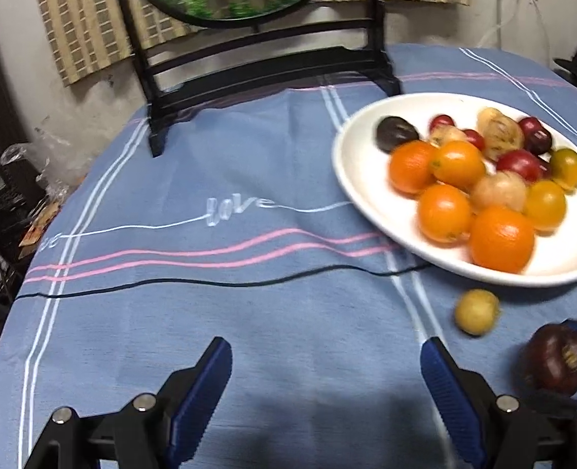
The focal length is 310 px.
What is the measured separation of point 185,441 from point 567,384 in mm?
158

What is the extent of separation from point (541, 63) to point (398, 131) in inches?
50.95

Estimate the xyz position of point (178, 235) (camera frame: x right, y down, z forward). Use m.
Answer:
(-0.094, 0.000, 0.254)

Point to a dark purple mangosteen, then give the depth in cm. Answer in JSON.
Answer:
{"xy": [556, 360], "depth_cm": 9.3}

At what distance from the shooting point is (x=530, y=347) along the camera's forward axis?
0.351ft

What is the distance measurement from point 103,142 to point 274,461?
54.38 inches

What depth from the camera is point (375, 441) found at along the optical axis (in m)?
0.123

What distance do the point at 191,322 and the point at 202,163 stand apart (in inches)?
7.77

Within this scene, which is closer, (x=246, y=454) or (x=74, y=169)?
(x=246, y=454)

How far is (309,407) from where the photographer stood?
0.142 meters

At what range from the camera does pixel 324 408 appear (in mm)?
141

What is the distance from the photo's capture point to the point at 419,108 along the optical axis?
296 millimetres

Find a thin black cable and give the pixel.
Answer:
[177,280]

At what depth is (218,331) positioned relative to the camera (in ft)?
0.605

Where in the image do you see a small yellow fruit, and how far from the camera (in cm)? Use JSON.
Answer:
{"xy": [475, 312], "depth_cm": 14.3}

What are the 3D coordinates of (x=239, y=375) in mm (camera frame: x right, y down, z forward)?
(-29, 79, 162)

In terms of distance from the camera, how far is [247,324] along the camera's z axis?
0.608 feet

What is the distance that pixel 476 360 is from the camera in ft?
0.458

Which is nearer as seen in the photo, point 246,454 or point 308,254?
point 246,454

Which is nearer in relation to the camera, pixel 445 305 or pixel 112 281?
pixel 445 305
